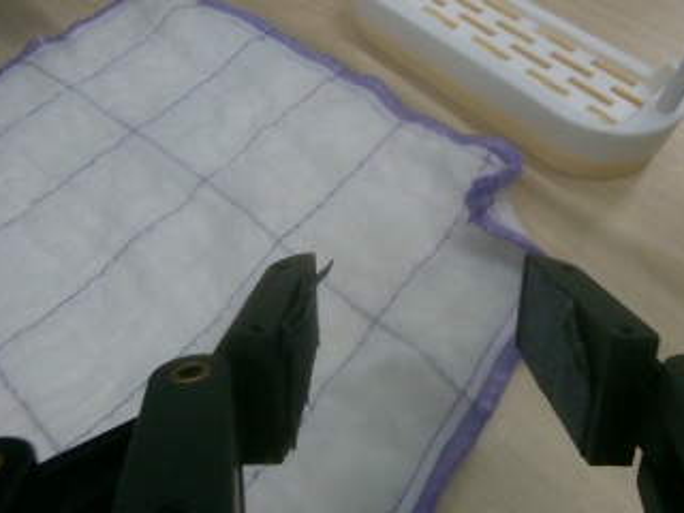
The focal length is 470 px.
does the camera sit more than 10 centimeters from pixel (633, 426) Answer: Nope.
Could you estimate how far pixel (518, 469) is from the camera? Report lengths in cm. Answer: About 13.4 centimeters.
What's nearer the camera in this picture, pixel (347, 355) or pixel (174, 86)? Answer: Pixel (347, 355).
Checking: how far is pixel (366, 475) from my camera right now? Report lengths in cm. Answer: About 13.6 centimeters.
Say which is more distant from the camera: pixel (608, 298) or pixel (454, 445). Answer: Pixel (454, 445).
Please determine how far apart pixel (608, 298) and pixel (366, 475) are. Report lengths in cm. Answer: About 9.1 centimeters.
